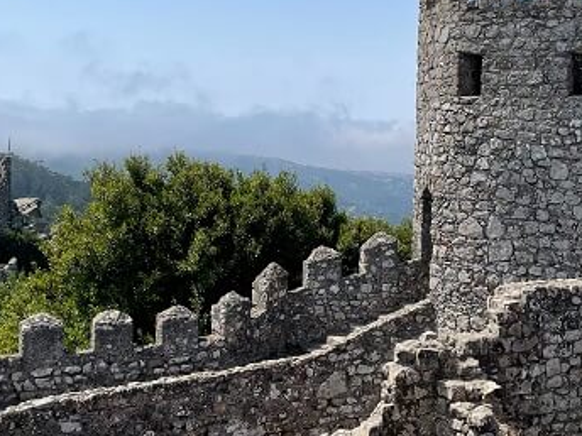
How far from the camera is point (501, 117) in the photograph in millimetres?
13965

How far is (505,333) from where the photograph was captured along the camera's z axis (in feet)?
36.6

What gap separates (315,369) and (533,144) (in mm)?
4444

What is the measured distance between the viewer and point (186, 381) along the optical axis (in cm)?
1335

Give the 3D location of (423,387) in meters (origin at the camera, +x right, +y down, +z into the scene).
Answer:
(1.41, 1.79, 10.64)

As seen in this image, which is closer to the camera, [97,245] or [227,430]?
[227,430]

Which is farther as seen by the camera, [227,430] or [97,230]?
[97,230]

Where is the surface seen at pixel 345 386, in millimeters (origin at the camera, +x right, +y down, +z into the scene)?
(814, 2424, 14663)

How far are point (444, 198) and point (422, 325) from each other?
6.49ft

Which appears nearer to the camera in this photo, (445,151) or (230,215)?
(445,151)

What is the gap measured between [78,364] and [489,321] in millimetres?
5996

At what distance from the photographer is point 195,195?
895 inches

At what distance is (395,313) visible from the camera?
1522 centimetres

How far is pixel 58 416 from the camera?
1237 cm

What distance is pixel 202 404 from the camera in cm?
1342

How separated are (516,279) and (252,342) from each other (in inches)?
166

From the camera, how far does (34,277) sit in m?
28.0

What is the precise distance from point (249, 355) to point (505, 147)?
505 centimetres

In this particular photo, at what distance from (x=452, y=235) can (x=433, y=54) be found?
2.78 metres

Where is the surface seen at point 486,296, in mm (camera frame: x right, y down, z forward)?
(2828, 1131, 14360)

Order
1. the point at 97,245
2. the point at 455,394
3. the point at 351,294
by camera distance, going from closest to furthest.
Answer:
the point at 455,394
the point at 351,294
the point at 97,245

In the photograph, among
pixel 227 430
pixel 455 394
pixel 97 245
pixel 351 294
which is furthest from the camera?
pixel 97 245

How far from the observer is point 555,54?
13.6 m
